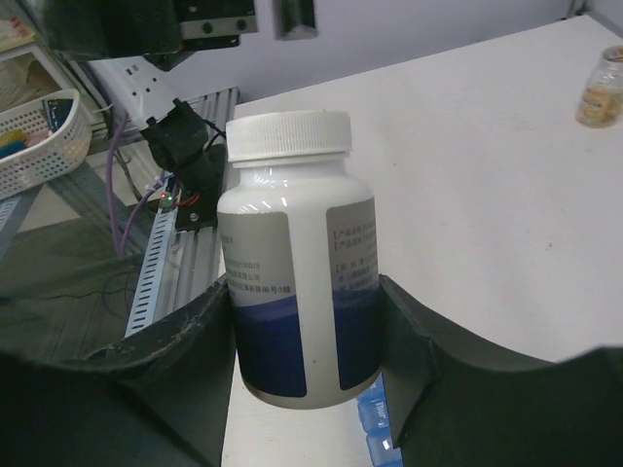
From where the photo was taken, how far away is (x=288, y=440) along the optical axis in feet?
1.206

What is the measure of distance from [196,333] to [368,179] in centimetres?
50.2

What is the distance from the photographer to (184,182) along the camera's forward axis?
613mm

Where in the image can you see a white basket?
(44, 136)

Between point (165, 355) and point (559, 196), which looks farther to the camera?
point (559, 196)

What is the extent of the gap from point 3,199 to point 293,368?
0.935 metres

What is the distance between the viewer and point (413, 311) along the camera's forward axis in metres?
0.101

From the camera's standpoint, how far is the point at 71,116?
2.598 ft

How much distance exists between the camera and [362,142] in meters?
0.625

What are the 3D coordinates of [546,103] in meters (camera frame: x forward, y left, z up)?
(0.581, -0.362, 0.206)

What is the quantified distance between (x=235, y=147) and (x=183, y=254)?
1.600ft

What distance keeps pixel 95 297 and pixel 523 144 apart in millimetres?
698

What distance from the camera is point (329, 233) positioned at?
10.3 centimetres

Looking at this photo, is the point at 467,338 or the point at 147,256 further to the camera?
the point at 147,256

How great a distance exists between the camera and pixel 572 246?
0.424 m

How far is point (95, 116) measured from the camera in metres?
0.856

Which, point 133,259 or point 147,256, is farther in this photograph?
point 133,259

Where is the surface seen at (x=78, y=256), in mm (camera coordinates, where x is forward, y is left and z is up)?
(691, 432, -37)
